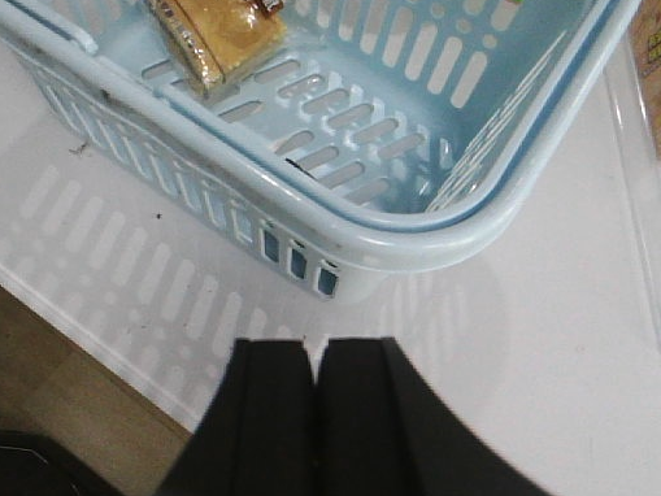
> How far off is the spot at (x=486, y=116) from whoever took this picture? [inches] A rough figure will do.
17
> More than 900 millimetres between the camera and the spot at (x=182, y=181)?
nope
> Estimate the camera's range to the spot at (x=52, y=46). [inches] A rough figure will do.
10
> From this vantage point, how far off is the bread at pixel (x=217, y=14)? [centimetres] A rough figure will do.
42
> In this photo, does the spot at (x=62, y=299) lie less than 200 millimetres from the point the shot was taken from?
nope
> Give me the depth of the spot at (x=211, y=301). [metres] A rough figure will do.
0.41
